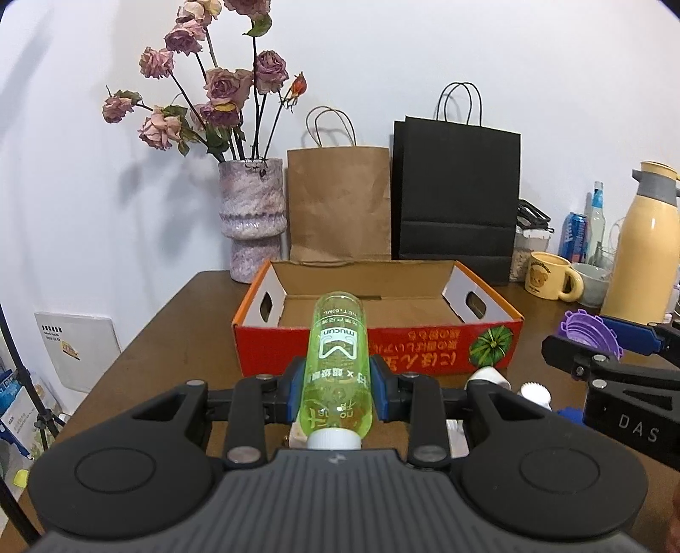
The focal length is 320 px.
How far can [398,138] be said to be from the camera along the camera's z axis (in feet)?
1.86

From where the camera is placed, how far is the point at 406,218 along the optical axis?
0.57 meters

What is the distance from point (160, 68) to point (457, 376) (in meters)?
0.67

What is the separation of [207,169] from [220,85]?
0.28 m

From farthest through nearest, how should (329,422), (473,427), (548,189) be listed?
(548,189) > (329,422) > (473,427)

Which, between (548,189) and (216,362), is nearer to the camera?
(216,362)

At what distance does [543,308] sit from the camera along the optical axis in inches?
20.24

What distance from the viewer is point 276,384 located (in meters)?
0.11

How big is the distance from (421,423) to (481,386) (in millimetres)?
34

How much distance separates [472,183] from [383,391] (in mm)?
559

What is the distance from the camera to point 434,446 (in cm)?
6.2

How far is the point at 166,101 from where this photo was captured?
0.56 metres

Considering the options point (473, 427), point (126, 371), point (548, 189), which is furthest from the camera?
point (548, 189)

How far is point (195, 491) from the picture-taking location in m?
0.04

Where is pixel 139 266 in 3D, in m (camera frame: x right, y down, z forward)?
(-0.516, -0.043, 0.708)

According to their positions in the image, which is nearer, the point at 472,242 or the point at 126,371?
the point at 126,371

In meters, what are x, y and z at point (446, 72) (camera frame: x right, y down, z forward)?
(0.240, -0.468, 0.564)

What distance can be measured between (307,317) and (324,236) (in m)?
0.21

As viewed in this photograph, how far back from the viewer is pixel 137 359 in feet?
1.17

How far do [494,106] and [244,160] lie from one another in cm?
56.7

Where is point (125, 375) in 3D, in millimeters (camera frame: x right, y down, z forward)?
(-268, 116, 322)

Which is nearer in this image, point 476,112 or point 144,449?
point 144,449

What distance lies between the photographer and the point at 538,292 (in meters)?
0.56
